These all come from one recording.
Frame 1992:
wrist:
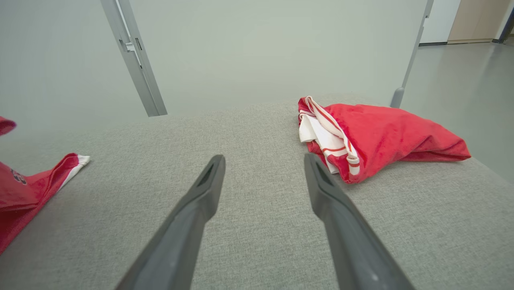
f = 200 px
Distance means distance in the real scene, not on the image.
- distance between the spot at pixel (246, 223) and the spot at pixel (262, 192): 1.6 inches
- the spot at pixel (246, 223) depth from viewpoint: 7.8 inches
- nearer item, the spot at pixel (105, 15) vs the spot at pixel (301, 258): the spot at pixel (301, 258)
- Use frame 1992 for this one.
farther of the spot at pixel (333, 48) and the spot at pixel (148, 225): the spot at pixel (333, 48)
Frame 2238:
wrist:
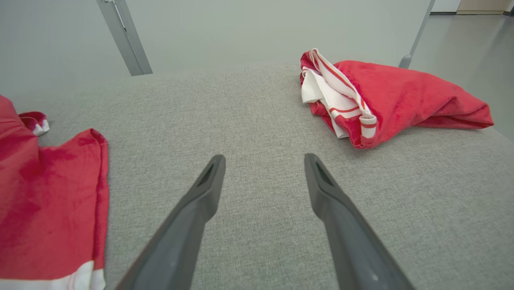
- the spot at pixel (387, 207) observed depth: 6.2 inches
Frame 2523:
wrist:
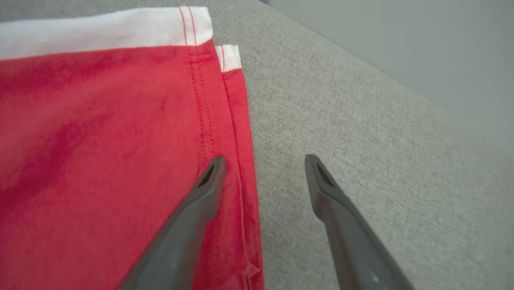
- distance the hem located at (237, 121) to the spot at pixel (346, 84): 3.7 inches
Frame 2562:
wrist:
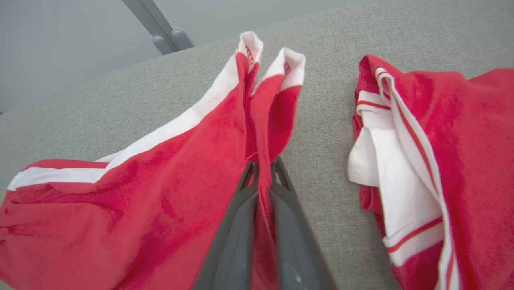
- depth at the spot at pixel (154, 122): 9.3 inches
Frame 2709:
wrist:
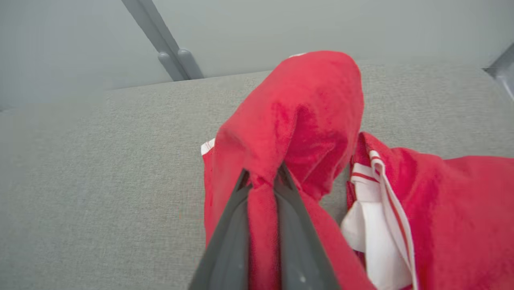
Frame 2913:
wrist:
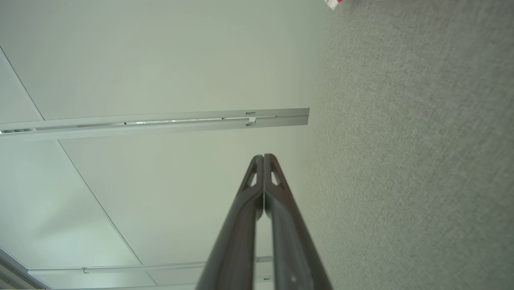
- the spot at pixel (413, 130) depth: 5.8 inches
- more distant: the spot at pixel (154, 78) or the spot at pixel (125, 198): the spot at pixel (125, 198)
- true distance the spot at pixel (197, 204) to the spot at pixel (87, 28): 32.2 inches
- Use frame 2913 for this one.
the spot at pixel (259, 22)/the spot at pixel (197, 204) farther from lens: the spot at pixel (197, 204)
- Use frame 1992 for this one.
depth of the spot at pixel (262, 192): 9.0 inches
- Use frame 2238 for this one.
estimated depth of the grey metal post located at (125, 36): 23.1 inches
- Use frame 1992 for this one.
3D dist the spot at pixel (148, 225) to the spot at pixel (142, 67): 24.6 inches
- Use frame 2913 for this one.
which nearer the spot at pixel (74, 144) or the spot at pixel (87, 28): the spot at pixel (87, 28)
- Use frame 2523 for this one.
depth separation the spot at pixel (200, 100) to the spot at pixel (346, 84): 1.5 inches
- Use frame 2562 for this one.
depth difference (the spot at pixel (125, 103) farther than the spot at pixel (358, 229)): 4.9 inches
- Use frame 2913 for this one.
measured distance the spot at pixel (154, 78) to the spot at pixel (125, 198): 24.8 inches
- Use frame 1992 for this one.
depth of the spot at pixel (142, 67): 25.7 inches
